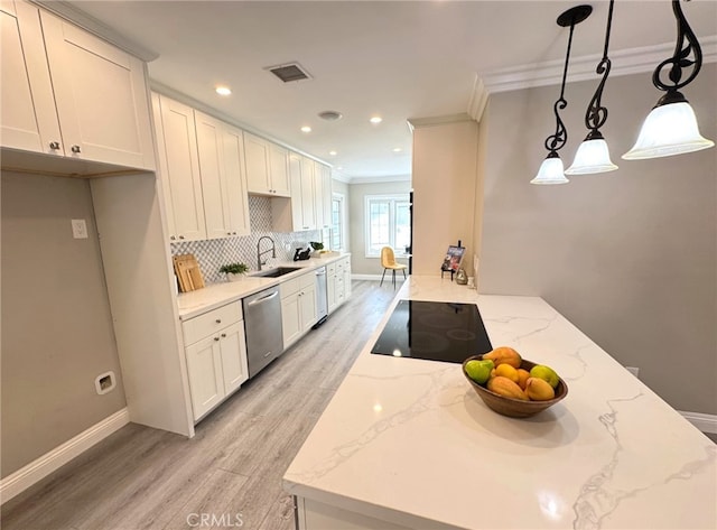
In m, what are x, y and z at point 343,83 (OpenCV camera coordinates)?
(-0.11, -1.30, 2.05)

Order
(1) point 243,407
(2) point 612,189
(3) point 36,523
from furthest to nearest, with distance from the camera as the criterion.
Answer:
(1) point 243,407, (2) point 612,189, (3) point 36,523

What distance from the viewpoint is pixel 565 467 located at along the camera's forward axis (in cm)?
69

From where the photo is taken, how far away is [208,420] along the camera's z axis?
2.22 metres

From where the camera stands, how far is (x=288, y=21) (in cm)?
143

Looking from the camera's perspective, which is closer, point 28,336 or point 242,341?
point 28,336

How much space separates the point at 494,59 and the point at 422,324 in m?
1.69

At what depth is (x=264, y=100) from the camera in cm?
232

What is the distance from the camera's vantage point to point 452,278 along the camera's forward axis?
109 inches

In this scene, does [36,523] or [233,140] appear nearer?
[36,523]

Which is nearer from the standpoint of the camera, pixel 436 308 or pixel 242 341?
pixel 436 308

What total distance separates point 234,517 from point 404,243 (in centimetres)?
595

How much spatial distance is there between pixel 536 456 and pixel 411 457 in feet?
1.03

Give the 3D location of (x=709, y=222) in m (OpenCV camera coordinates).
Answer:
(2.21, -0.27, 1.80)

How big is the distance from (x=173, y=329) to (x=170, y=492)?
3.02ft

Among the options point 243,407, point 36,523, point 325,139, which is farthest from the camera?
point 325,139

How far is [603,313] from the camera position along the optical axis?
2018mm

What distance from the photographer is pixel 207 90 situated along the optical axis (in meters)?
2.15

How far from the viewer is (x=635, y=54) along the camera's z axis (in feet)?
5.56

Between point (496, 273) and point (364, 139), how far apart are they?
2.31 meters

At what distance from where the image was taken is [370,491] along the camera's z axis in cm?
65

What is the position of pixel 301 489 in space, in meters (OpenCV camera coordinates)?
(-0.13, 0.53, 0.67)

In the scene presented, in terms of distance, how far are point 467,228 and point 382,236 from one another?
4241mm
